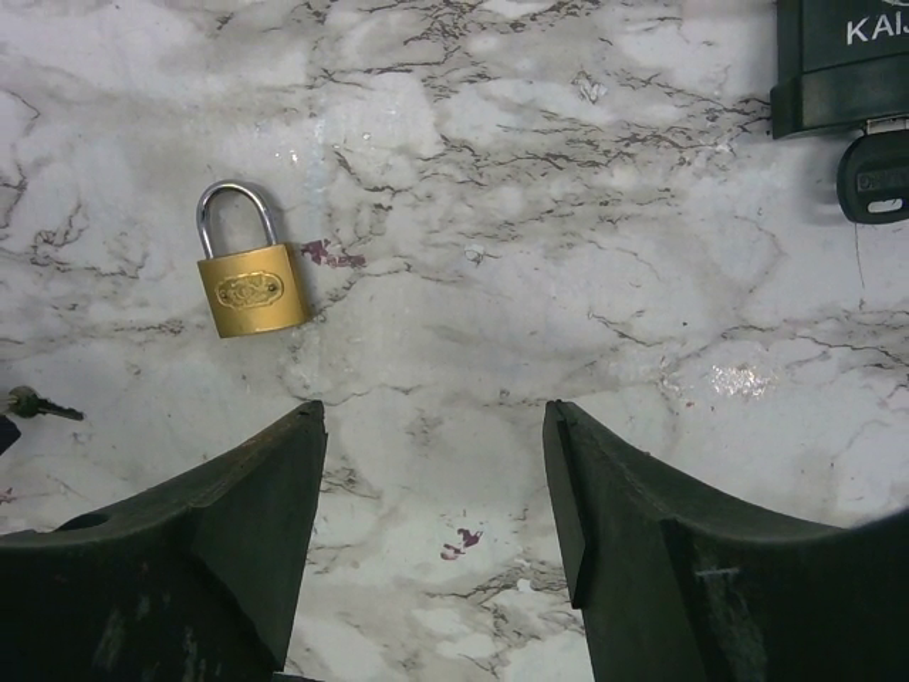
### In a horizontally flipped copy of this photo, is the key @ (26, 404) to the right or left of the brass padlock @ (253, 291)?
right

### If a finger tracing straight across the picture must touch the key @ (26, 404) before the brass padlock @ (253, 291), does it start from the left or right?
left

### If a marble started at the black padlock @ (844, 49) and rolled straight toward the left edge of the photo, would it cross the photo's centre line?
yes

### Which is safer from a crop that removes the bottom part of the photo, the brass padlock @ (253, 291) or the key @ (26, 404)?
the brass padlock

### Using a heat-style depth colormap where near is light and far is dark, would the key @ (26, 404) or the black padlock @ (844, 49) be the darker patch? Answer the black padlock @ (844, 49) or the key @ (26, 404).
the key

### If a point cloud filter discards everything nearer than a cutoff distance, which of the key @ (26, 404) or the black padlock @ (844, 49) could survive while the other is cut?
the key

